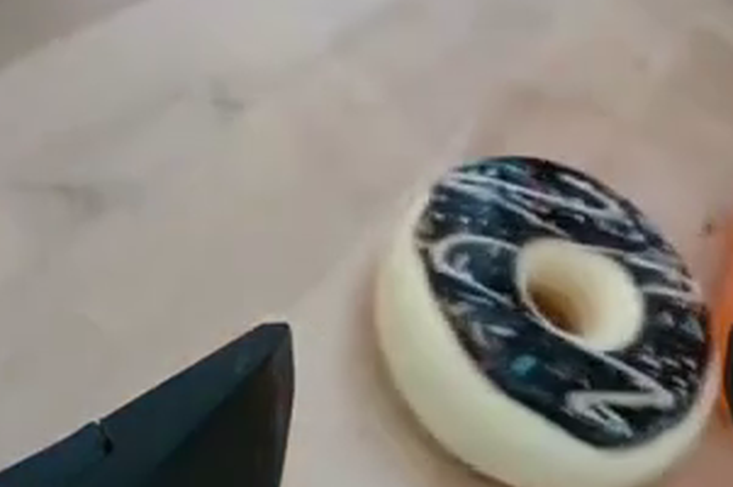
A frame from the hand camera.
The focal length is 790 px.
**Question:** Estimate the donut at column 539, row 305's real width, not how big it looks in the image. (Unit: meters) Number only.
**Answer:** 0.076

